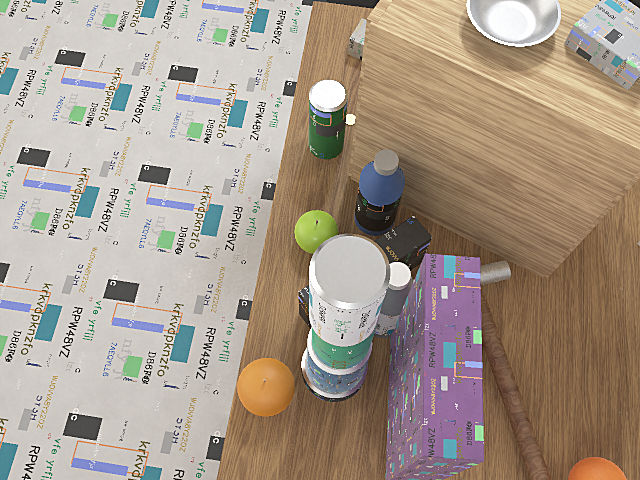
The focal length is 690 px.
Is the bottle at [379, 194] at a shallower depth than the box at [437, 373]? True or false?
false
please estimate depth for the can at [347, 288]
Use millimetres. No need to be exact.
550
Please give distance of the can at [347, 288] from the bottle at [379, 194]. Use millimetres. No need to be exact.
353
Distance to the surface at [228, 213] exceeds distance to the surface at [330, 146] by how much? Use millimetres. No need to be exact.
918
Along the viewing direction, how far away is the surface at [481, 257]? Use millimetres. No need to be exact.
985
